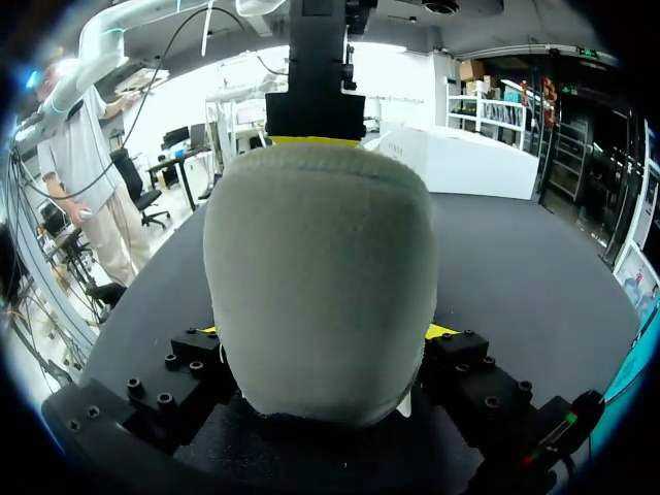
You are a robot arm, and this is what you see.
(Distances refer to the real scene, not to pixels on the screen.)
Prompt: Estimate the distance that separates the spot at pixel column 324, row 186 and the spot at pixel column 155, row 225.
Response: Approximately 300.9cm.

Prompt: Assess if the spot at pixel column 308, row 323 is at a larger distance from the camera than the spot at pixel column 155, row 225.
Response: No.

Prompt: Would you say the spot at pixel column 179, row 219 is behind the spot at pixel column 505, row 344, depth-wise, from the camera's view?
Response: Yes.

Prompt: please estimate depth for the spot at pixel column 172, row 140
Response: Approximately 298.7cm.

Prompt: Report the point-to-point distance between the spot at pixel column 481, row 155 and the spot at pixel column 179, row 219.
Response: Approximately 276.6cm.

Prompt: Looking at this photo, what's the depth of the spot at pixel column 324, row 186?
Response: Approximately 4.5cm.

